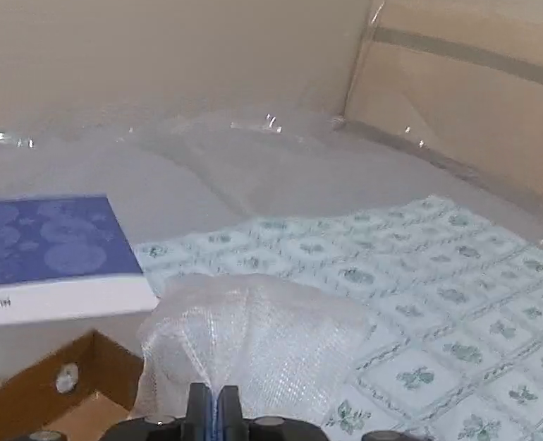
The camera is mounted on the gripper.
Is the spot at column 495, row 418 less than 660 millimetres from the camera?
Yes.
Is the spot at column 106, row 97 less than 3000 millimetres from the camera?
Yes.
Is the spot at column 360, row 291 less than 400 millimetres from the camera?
No.
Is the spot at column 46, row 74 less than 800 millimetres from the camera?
No.
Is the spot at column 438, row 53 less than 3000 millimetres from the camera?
Yes.
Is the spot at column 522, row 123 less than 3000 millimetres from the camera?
Yes.
